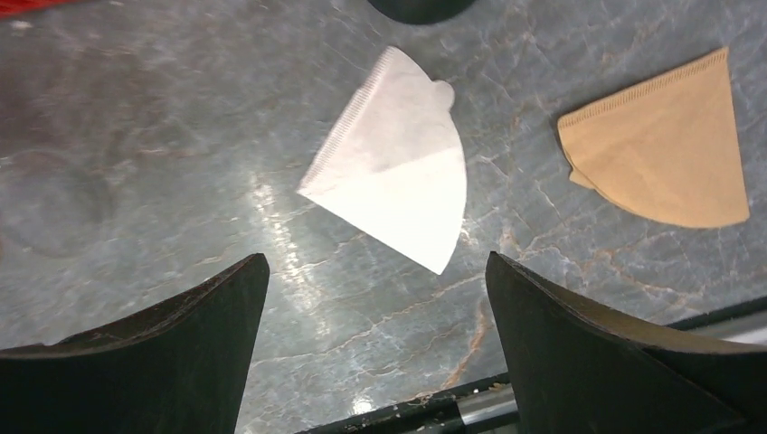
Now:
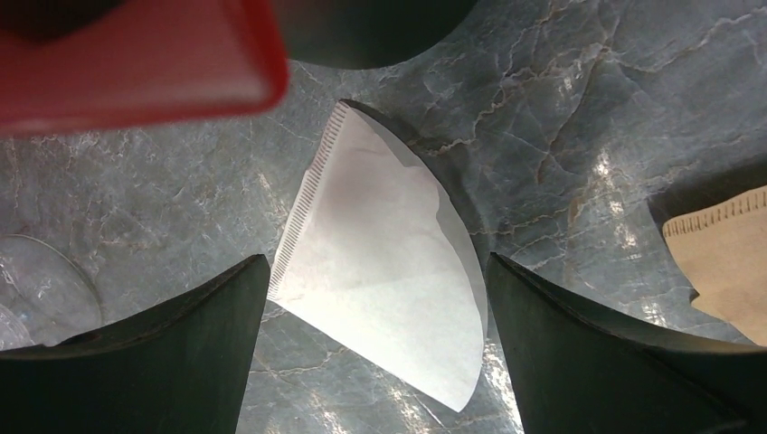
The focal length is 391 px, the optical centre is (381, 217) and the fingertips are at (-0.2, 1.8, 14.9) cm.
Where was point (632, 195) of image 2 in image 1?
[541, 113]
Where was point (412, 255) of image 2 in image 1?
[429, 140]
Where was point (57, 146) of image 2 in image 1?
[130, 60]
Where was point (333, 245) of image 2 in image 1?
[370, 140]
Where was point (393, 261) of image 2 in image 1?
[415, 146]
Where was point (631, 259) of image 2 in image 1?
[541, 151]
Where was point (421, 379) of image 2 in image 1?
[415, 249]
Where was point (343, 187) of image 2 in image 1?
[385, 99]
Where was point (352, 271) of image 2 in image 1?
[382, 158]
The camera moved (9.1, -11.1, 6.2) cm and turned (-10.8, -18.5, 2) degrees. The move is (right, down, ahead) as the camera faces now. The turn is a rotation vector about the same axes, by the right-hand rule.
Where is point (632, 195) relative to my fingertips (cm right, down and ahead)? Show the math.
Same point in image 1: (541, 113)
Lens distortion: small
Corrected for the turn = (541, 113) rotated by (10.8, 18.5, -2) degrees = (736, -18)
Shift in y = -18 - 195 = -213 px
Pixels from centre = -18 - 217 = -235 px
Depth = (focal length · move down - pixels from centre · move ahead) / shift = (391 · (-11.1) - (-235) · 6.2) / (-213) = (-4340.1 - (-1457)) / (-213) = -2883.1 / (-213) = 13.5 cm
Right of the camera = (x - centre x) · depth / focal length = (632 - 381) · 13.5 / 391 = 8.7 cm
Down from the camera = (y - centre y) · depth / focal length = (195 - 217) · 13.5 / 391 = -0.8 cm
Offset = (right, down, depth) - fingertips = (8.7, -0.8, 13.5) - (-0.2, 1.8, 14.9) = (8.9, -2.6, -1.4) cm
Is that point where the fingertips would close? no
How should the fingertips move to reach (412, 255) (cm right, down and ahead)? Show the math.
Same point in image 1: (429, 140)
Lens distortion: small
Corrected for the turn = (429, 140) rotated by (10.8, 18.5, -2) degrees = (571, 42)
Shift in y = 42 - 255 = -213 px
Pixels from centre = 42 - 217 = -175 px
Depth = (focal length · move down - pixels from centre · move ahead) / shift = (391 · (-11.1) - (-175) · 6.2) / (-213) = (-4340.1 - (-1085)) / (-213) = -3255.1 / (-213) = 15.3 cm
Right of the camera = (x - centre x) · depth / focal length = (412 - 381) · 15.3 / 391 = 1.2 cm
Down from the camera = (y - centre y) · depth / focal length = (255 - 217) · 15.3 / 391 = 1.5 cm
Offset = (right, down, depth) - fingertips = (1.2, 1.5, 15.3) - (-0.2, 1.8, 14.9) = (1.4, -0.3, 0.4) cm
Is that point where the fingertips would close? yes
